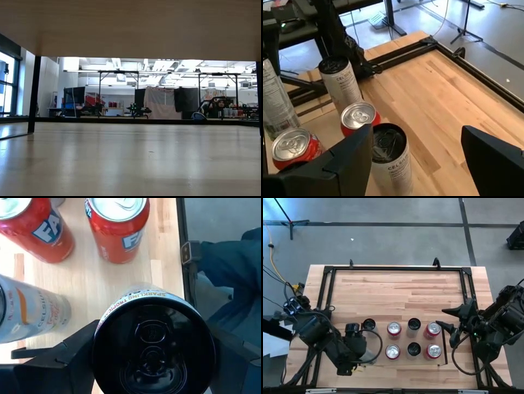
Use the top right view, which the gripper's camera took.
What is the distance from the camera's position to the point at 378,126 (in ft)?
0.85

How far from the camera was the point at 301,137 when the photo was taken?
30.3 cm

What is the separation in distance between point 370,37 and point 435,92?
2.28 meters

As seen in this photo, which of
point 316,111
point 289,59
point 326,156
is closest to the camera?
point 326,156

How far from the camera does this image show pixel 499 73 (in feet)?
6.73

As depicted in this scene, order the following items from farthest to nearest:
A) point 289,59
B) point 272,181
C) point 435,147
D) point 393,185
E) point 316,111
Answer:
point 289,59 → point 316,111 → point 435,147 → point 393,185 → point 272,181

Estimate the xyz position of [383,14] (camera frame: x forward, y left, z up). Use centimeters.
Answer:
(320.6, 16.0, 132.0)

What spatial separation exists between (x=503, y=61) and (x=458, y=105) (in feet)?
6.20

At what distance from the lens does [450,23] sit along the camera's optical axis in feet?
9.57

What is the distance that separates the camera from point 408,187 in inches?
11.73

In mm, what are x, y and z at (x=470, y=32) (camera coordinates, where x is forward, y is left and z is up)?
(2640, -1021, 870)

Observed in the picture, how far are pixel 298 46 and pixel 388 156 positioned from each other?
2.90 m

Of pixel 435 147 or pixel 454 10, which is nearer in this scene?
pixel 435 147

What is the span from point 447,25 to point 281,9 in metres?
2.87

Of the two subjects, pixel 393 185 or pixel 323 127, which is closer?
pixel 393 185

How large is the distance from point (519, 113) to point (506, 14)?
296.2cm

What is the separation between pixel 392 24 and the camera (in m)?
2.93

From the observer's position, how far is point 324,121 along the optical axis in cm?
58.3

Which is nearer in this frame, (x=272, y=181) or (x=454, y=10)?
(x=272, y=181)

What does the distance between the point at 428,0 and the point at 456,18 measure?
32.76 inches

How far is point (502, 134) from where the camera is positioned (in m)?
0.57

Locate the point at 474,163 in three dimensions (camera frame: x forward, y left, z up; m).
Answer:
(0.091, -0.037, -0.030)

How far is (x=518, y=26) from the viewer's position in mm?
2673
